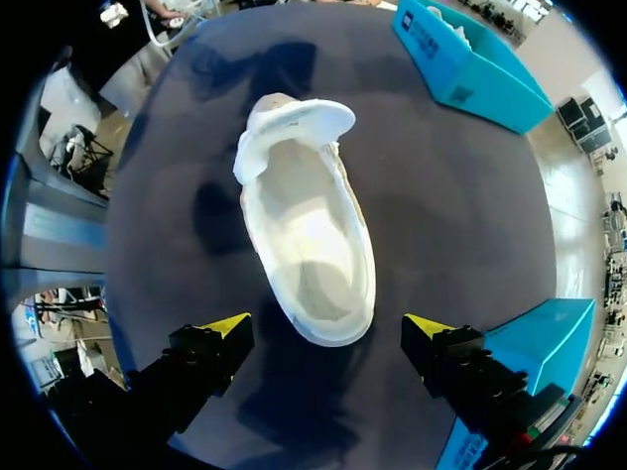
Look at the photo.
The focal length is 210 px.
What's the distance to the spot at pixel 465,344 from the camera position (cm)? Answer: Around 5.7cm
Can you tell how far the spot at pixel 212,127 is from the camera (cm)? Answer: Around 27.5cm
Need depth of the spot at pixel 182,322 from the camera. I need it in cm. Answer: Around 23.0cm
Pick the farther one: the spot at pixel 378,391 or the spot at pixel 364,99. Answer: The spot at pixel 364,99
